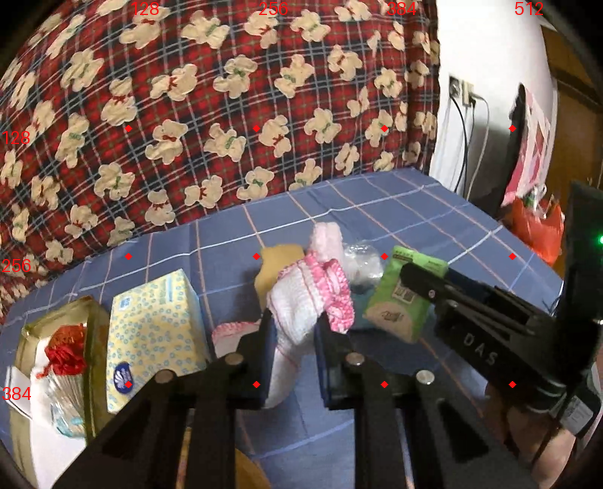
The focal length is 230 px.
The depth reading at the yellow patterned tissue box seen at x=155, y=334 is 14.9 cm.
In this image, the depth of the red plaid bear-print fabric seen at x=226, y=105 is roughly 29.2 cm.
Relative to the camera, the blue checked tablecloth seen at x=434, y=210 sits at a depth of 35.9 cm.
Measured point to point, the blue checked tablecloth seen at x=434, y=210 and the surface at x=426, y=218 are 3.8 cm apart.
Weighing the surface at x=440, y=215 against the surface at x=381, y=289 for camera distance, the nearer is the surface at x=381, y=289.
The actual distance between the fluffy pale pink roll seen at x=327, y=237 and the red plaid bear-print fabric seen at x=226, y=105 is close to 27.2 cm.
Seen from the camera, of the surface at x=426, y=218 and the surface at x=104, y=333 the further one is the surface at x=426, y=218.
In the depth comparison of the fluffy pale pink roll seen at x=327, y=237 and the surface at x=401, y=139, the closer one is the fluffy pale pink roll seen at x=327, y=237.
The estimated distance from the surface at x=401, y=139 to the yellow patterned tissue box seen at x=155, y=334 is 60.1 cm.
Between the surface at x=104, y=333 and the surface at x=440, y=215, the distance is 52.8 cm.
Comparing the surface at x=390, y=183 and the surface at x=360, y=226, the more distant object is the surface at x=390, y=183.
